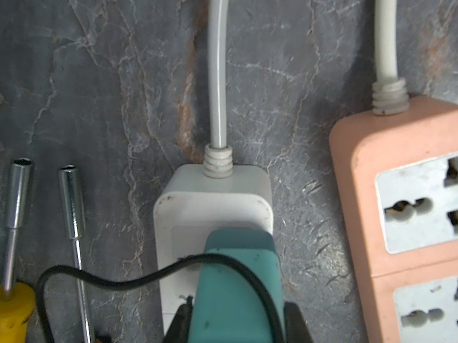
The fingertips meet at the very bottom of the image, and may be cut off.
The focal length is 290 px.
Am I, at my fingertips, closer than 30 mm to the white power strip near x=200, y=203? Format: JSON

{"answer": false}

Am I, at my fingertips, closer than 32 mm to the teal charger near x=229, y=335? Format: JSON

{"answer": true}

